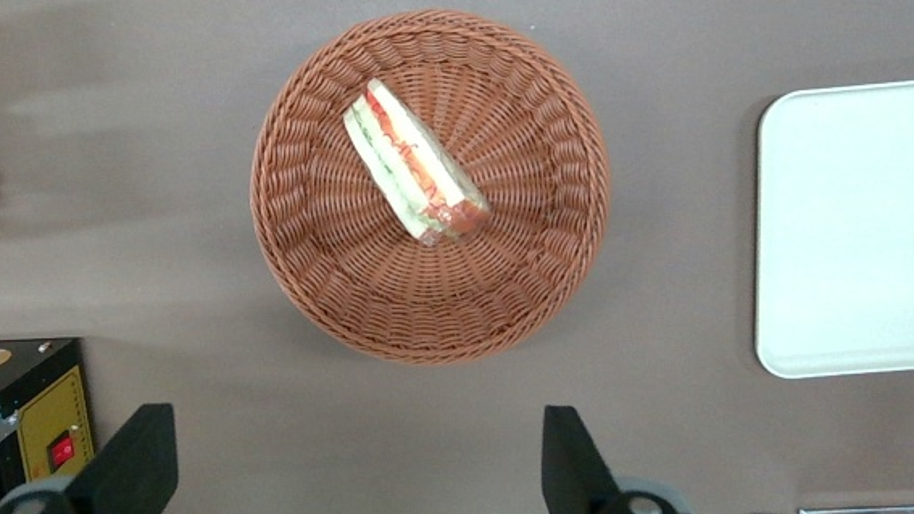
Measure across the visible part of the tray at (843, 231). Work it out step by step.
Actual size ~ 26.6 cm
Edge pixels: (837, 87), (837, 374)
Size in the image = 374 - 87 = 287 px
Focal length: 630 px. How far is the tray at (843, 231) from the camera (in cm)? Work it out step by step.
Depth = focal length * actual size / size in the image = 630 * 26.6 / 287 = 58.4 cm
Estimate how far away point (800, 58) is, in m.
0.536
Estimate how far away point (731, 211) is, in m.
0.562
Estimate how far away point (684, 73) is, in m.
0.541
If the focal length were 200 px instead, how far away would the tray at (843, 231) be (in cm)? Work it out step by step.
Depth = focal length * actual size / size in the image = 200 * 26.6 / 287 = 18.5 cm
